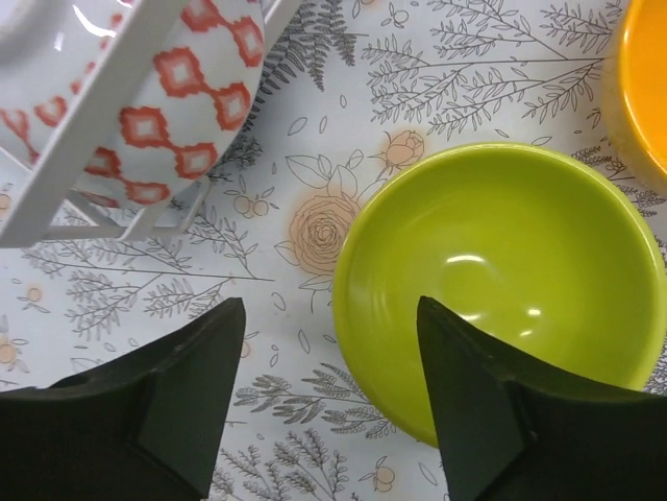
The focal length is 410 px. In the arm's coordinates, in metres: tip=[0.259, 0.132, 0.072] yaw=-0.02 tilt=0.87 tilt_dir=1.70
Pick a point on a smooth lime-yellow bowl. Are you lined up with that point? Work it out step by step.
Smooth lime-yellow bowl: at (513, 234)
Where the gripper would land, going straight down: (352, 291)
Offset right in the picture: about 0.069 m
Offset up in the picture: about 0.027 m
Picture right, in the arm's axes = (cos(yaw), sin(yaw)) = (cos(-0.02), sin(-0.02)) = (1.000, -0.020)
Picture up, in the arm's axes = (-sin(yaw), cos(yaw)) = (0.020, 1.000)
Move = offset right * picture right + offset up * picture up = 0.069 * (1.000, -0.020) + 0.027 * (0.020, 1.000) = (0.070, 0.026) m
New position = tip + move = (0.259, 0.132) + (0.070, 0.026) = (0.329, 0.158) m
Distance to move = sqrt(0.070^2 + 0.026^2) = 0.075 m
Lined up (within 0.02 m)? 0.075 >= 0.02, so no
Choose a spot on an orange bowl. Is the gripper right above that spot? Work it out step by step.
Orange bowl: at (628, 67)
Where the gripper would land, going straight down: (352, 291)
Offset right in the picture: about 0.099 m
Offset up in the picture: about 0.080 m
Picture right, in the arm's axes = (cos(yaw), sin(yaw)) = (cos(-0.02), sin(-0.02)) = (1.000, -0.020)
Picture up, in the arm's axes = (-sin(yaw), cos(yaw)) = (0.020, 1.000)
Move = offset right * picture right + offset up * picture up = 0.099 * (1.000, -0.020) + 0.080 * (0.020, 1.000) = (0.101, 0.078) m
New position = tip + move = (0.259, 0.132) + (0.101, 0.078) = (0.360, 0.210) m
Distance to move = sqrt(0.101^2 + 0.078^2) = 0.128 m
Lined up (within 0.02 m)? 0.128 >= 0.02, so no
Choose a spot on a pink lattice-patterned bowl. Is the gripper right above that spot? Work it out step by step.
Pink lattice-patterned bowl: at (181, 119)
Where the gripper would land, going straight down: (352, 291)
Offset right in the picture: about -0.044 m
Offset up in the picture: about 0.064 m
Picture right, in the arm's axes = (cos(yaw), sin(yaw)) = (cos(-0.02), sin(-0.02)) = (1.000, -0.020)
Picture up, in the arm's axes = (-sin(yaw), cos(yaw)) = (0.020, 1.000)
Move = offset right * picture right + offset up * picture up = -0.044 * (1.000, -0.020) + 0.064 * (0.020, 1.000) = (-0.043, 0.065) m
New position = tip + move = (0.259, 0.132) + (-0.043, 0.065) = (0.216, 0.197) m
Distance to move = sqrt((-0.043)^2 + 0.065^2) = 0.078 m
Lined up (within 0.02 m)? 0.078 >= 0.02, so no
